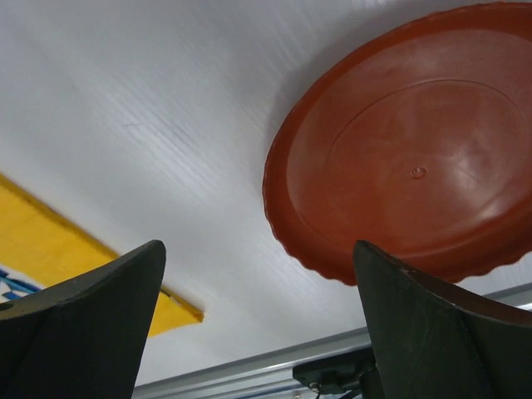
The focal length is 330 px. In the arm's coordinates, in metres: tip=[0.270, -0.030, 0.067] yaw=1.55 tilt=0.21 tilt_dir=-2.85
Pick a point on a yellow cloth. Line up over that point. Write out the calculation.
Yellow cloth: pixel (43, 247)
Spot straight below the gripper: (263, 194)
Gap right in the image: about -0.160 m
Gap up in the image: about -0.065 m
Image right, in the arm's axes = (cos(yaw), sin(yaw)) = (cos(1.55), sin(1.55)) = (0.021, 1.000)
Image up, in the arm's axes = (-sin(yaw), cos(yaw)) = (-1.000, 0.021)
Move = gap right * image right + gap up * image up = -0.160 * (0.021, 1.000) + (-0.065) * (-1.000, 0.021) = (0.062, -0.161) m
New position = tip + move = (0.270, -0.030) + (0.062, -0.161) = (0.332, -0.191) m
Distance to move = sqrt(0.062^2 + (-0.161)^2) = 0.173 m
Lined up before moving (within 0.02 m)? 0.173 >= 0.02, so no
